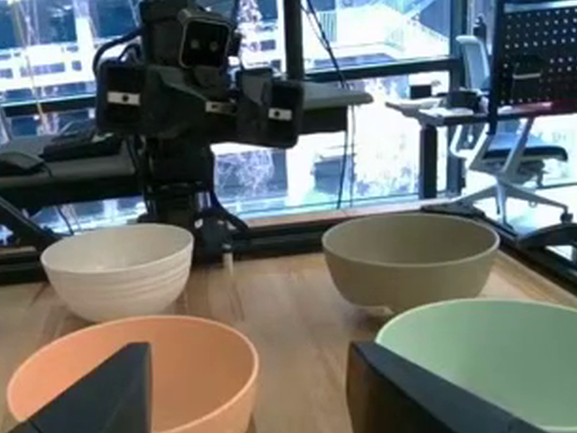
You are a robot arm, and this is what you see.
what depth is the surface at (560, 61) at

Roughly 245.1 cm.

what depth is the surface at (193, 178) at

Roughly 72.2 cm.

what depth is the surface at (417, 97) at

Roughly 300.7 cm.

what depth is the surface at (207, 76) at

Roughly 56.8 cm.

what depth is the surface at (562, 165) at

Roughly 373.5 cm.

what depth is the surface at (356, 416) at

Roughly 10.1 cm.

